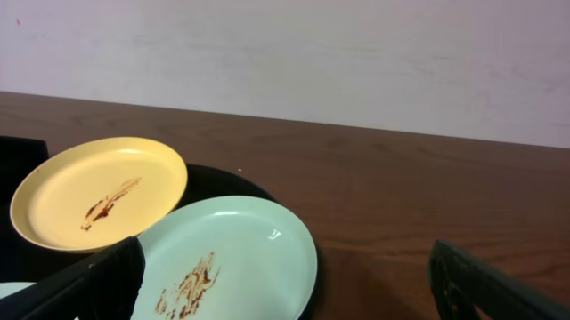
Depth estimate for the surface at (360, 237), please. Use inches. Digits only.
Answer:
13.0
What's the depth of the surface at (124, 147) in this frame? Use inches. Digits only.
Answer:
15.8
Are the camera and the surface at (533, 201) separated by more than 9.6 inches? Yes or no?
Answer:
yes
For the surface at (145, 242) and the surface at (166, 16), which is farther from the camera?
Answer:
surface at (166, 16)
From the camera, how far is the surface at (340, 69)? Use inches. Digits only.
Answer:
21.4
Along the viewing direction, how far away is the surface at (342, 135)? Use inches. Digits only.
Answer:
21.9
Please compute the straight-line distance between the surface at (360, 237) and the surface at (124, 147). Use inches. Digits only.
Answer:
13.2
